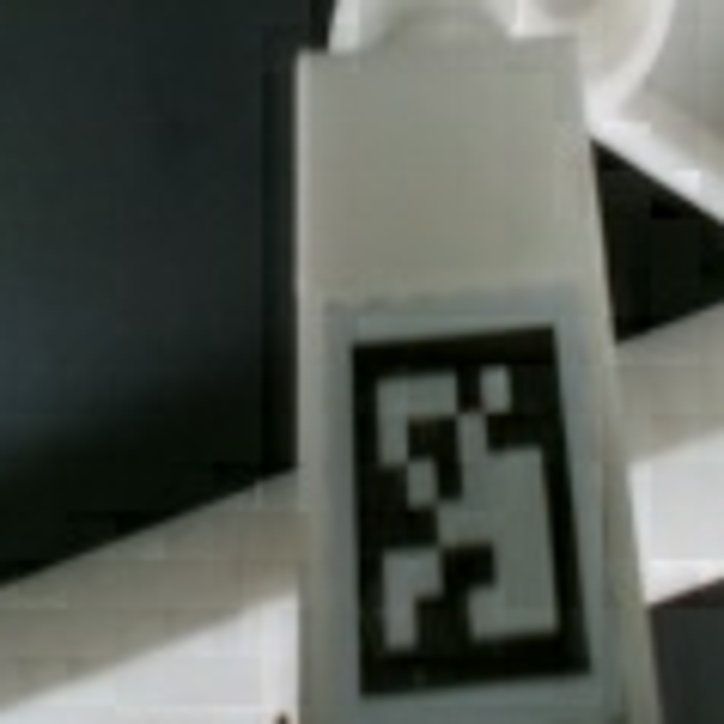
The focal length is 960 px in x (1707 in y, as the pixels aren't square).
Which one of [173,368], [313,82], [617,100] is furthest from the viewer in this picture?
[173,368]

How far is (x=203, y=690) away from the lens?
0.208 metres

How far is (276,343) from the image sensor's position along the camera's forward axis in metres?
0.222

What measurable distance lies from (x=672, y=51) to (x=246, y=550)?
11.2 cm

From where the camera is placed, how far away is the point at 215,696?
20.9 centimetres

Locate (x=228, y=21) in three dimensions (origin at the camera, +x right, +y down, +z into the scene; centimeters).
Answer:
(-2.8, -4.0, 20.3)

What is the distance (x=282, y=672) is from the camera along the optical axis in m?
0.207

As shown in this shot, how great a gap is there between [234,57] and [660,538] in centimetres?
10.7

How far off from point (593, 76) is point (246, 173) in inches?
3.03

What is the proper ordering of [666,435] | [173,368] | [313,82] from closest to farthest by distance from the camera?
[313,82], [666,435], [173,368]

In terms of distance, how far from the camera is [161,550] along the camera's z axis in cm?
22.7

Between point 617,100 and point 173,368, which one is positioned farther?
point 173,368

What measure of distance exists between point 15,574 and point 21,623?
0.049ft

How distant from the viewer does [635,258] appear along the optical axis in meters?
0.218

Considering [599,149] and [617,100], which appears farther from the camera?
[599,149]

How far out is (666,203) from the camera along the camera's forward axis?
0.703 feet

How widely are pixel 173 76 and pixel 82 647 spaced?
73 millimetres

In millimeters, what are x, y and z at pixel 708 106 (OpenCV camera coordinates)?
(75, -31, 203)

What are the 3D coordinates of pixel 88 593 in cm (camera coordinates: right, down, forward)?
(-6.2, 3.0, 22.5)

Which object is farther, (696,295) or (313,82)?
(696,295)

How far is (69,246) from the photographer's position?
8.49 inches

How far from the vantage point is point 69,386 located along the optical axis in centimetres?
22.4
